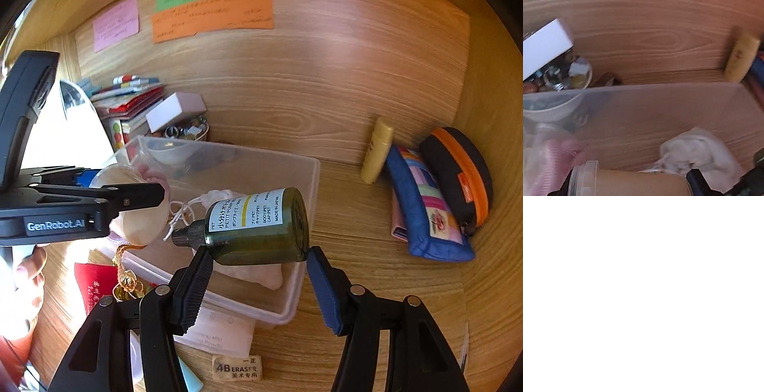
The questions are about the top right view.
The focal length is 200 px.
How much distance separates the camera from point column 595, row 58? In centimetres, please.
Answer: 27.6 cm.
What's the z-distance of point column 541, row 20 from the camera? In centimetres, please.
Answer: 21.0 cm.
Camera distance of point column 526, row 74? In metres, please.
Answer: 0.171 m.
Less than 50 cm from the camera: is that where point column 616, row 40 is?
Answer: Yes.
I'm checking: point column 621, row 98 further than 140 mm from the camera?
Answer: Yes.
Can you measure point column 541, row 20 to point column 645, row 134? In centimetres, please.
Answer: 19.2 cm.
